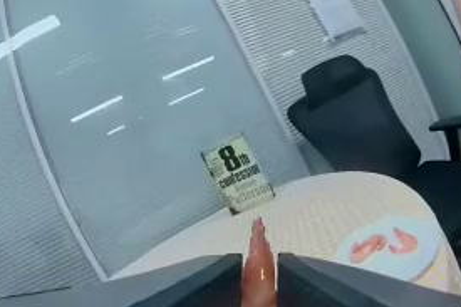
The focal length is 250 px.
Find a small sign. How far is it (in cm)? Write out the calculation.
Pixel: (240, 178)
Endpoints: (218, 186), (257, 165)
Span in the image = √((257 − 218)² + (186 − 165)²) = 44 px
True span ≈ 15.6 cm
Depth = focal length × true span ÷ span in the image = 250 × 15.6 ÷ 44 = 88.6 cm
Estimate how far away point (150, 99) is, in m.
1.117
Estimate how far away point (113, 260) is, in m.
0.982
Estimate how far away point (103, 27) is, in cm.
108.5
